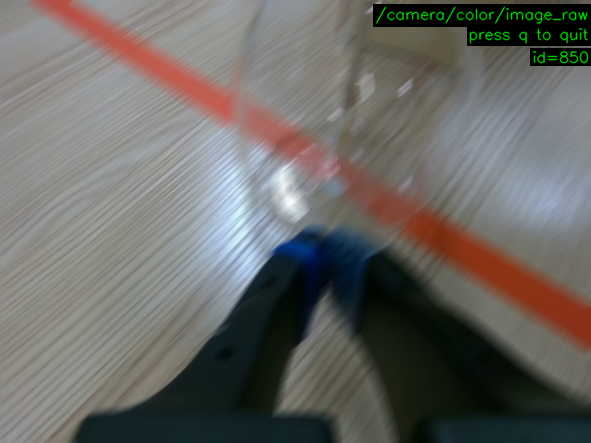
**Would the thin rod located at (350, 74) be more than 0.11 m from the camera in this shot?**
Yes.

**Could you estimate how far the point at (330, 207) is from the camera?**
0.178 m.

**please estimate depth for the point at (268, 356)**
0.071 m.

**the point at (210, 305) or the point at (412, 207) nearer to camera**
The point at (210, 305).

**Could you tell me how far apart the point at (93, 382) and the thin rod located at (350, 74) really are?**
0.216 m.

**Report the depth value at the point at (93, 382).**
0.140 m.

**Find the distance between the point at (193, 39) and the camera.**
0.250 m.

